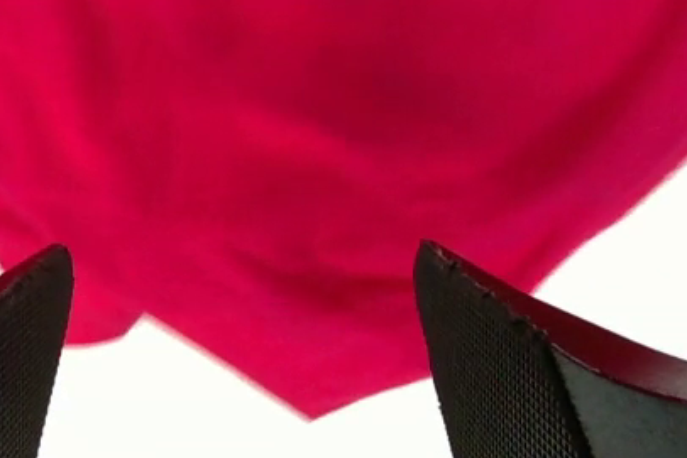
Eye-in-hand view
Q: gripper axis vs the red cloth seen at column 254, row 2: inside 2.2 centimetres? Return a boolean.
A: True
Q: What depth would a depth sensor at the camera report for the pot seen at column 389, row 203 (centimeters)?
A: No pot visible
